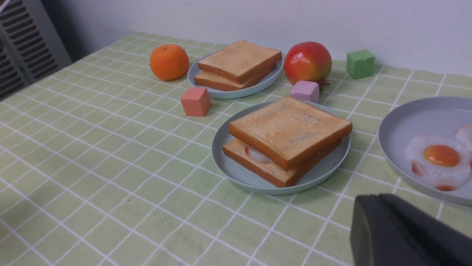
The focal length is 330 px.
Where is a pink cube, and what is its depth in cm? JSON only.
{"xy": [305, 89], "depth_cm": 51.3}
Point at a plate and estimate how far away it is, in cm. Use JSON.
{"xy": [241, 176], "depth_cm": 43.7}
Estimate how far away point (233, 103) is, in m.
0.587
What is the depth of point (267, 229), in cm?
36.9
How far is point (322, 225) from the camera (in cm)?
36.2
